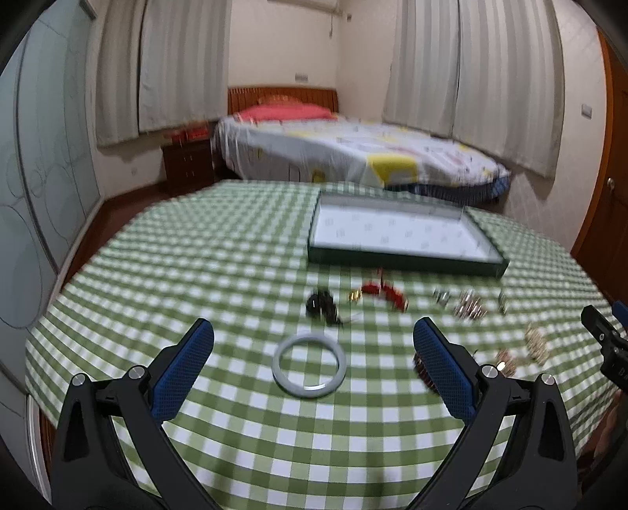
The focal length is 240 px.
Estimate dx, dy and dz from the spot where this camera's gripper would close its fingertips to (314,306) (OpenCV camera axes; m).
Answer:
(0.001, 0.022, 0.124)

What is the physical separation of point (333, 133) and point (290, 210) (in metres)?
0.793

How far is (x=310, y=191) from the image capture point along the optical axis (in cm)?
56.7

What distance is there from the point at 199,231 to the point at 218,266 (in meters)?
0.120

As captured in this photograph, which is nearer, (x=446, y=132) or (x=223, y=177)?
(x=446, y=132)

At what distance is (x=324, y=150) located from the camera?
76.9 cm

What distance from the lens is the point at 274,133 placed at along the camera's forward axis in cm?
106.8

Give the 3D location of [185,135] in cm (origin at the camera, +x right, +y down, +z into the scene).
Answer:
(-112.7, -103.2, 172.2)

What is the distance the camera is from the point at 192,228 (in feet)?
1.347

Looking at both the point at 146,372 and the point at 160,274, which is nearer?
the point at 146,372

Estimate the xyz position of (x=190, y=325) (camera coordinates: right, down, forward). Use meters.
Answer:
(-0.137, 0.079, 0.234)

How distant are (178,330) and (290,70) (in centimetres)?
286.6

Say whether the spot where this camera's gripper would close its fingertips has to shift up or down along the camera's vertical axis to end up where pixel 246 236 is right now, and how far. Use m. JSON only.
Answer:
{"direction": "up", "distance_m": 0.063}

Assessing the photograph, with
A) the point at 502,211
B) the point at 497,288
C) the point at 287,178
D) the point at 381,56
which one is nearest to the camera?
the point at 497,288

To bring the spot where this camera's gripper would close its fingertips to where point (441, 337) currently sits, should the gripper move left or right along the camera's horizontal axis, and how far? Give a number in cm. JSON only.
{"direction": "right", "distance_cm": 5.4}

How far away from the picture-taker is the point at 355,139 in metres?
0.921

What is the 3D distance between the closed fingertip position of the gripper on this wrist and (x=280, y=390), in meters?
0.104

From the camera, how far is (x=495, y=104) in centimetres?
107.0

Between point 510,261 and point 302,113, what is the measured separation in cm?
213.1

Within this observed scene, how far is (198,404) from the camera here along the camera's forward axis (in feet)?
0.530

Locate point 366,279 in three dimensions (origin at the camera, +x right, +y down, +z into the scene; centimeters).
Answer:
(6.9, 3.4, 31.2)

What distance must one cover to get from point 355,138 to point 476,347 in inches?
37.23

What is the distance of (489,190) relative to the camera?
1.166 metres

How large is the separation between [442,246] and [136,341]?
47.1 centimetres

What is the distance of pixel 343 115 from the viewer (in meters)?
2.573

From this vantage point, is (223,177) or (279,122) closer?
(279,122)

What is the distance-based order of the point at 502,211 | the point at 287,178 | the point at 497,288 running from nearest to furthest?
the point at 497,288, the point at 287,178, the point at 502,211
